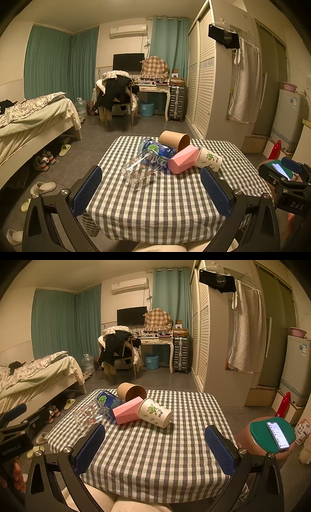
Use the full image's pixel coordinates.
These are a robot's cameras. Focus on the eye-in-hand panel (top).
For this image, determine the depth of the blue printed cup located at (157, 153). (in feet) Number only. 1.1
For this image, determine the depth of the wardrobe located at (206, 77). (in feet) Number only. 4.5
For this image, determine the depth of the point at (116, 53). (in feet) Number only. 7.5
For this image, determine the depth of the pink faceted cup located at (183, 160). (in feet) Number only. 1.1
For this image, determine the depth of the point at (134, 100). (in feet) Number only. 6.1
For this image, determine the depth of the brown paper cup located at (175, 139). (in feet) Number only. 1.3
